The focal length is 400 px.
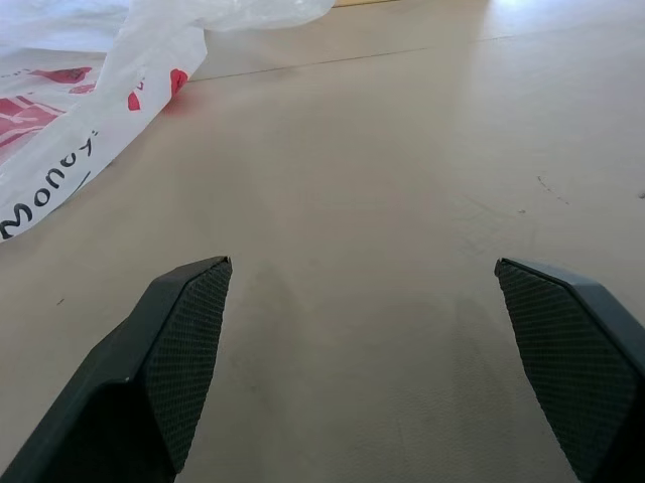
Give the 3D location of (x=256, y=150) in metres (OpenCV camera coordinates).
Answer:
(-0.030, -0.043, 0.183)

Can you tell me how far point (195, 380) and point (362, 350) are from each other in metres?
0.045

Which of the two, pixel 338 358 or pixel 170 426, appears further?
pixel 338 358

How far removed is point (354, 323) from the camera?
111 millimetres

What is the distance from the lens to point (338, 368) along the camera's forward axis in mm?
102

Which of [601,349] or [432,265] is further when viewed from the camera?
[432,265]

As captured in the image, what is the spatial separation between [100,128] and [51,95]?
0.082 meters

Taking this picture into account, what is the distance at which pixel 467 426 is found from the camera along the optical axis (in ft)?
0.297

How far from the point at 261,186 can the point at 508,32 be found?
0.257 metres

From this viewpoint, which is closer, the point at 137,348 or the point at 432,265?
the point at 137,348

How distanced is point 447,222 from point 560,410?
7.8 centimetres

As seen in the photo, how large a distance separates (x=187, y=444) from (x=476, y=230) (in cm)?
11.1

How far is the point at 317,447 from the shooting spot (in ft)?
0.290

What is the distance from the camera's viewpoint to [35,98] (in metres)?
0.216

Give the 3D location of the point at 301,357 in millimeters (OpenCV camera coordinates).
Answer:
(-5, 30, 104)

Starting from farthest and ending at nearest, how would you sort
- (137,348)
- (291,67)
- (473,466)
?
(291,67)
(473,466)
(137,348)

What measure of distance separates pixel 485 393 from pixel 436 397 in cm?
1.2

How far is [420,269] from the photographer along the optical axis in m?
0.125

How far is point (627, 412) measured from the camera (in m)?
0.060

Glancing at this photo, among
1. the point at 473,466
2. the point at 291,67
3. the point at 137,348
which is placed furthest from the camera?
the point at 291,67

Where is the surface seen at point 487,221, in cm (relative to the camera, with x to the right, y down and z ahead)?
(5.9, -0.8, 14.3)

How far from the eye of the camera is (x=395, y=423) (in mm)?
92

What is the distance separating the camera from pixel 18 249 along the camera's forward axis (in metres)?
0.141
